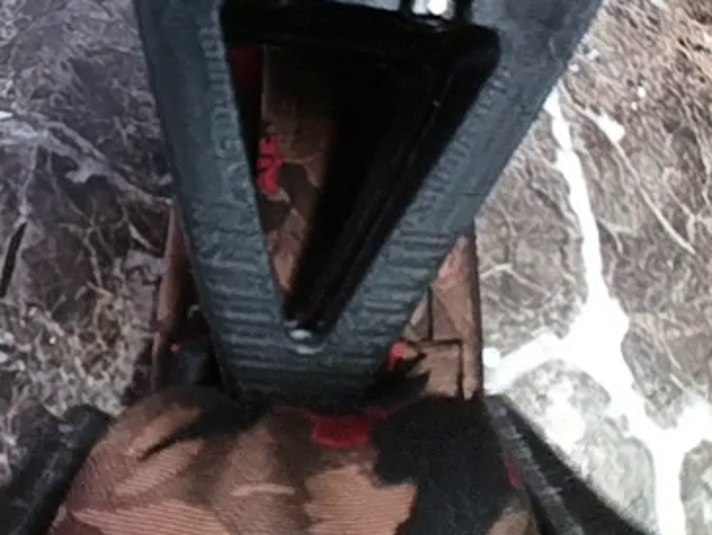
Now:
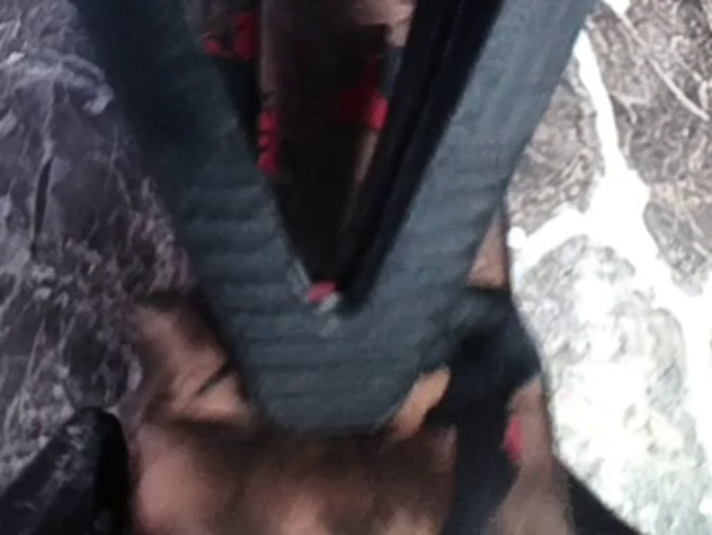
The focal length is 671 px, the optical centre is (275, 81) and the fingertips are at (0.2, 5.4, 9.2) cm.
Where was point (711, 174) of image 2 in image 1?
[692, 307]
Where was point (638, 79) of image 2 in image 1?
[627, 208]
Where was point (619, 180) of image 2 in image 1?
[600, 308]
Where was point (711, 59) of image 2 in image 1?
[701, 192]
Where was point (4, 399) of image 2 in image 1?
out of view
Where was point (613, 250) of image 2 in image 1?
[588, 377]
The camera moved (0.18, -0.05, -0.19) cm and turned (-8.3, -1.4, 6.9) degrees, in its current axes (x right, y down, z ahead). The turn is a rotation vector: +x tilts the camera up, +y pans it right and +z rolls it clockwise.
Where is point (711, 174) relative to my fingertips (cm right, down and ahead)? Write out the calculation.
In image 1: (692, 307)
Lens distortion: too large to triangulate
Depth: about 11.9 cm
Right of the camera: about 9.1 cm
Down from the camera: about 2.0 cm
Offset = (right, down, depth) - fingertips = (9.1, 2.0, 11.9) - (0.2, 5.4, 9.2) = (8.9, -3.4, 2.7) cm
Between the fingers? no
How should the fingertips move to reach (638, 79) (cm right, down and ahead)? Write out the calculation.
In image 1: (627, 208)
Lens distortion: too large to triangulate
Depth: about 13.4 cm
Right of the camera: about 8.1 cm
Down from the camera: about 0.0 cm
Offset = (right, down, depth) - fingertips = (8.1, 0.0, 13.4) - (0.2, 5.4, 9.2) = (7.9, -5.4, 4.2) cm
Between the fingers? no
